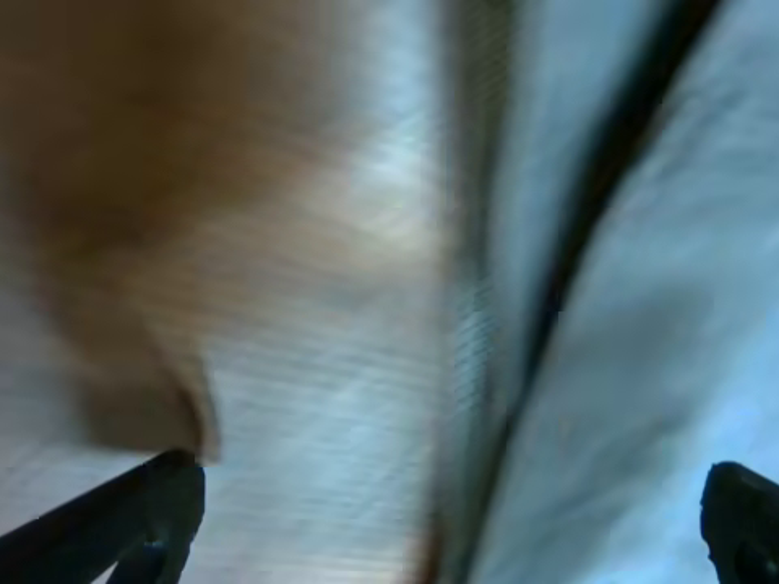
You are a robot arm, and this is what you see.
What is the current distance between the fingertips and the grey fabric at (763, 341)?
around 8.8 cm

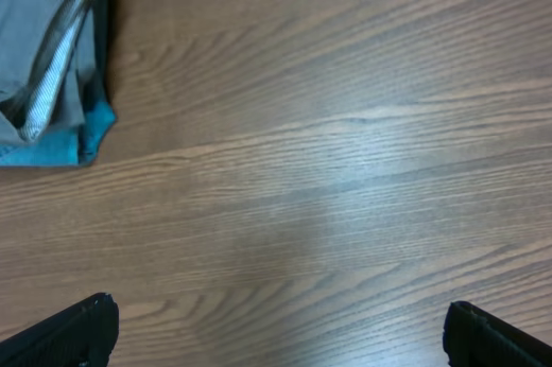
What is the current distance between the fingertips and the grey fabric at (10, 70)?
around 32.0 cm

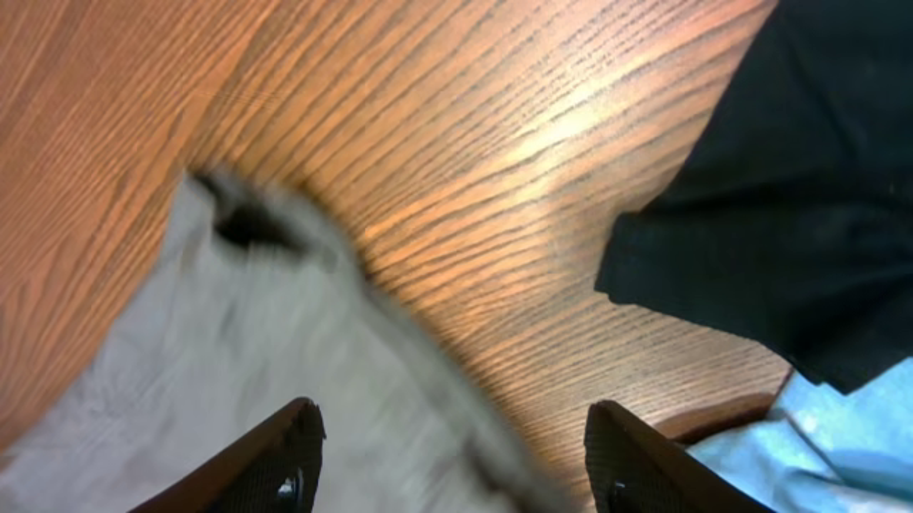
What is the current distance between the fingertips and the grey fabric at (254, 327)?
around 23.5 cm

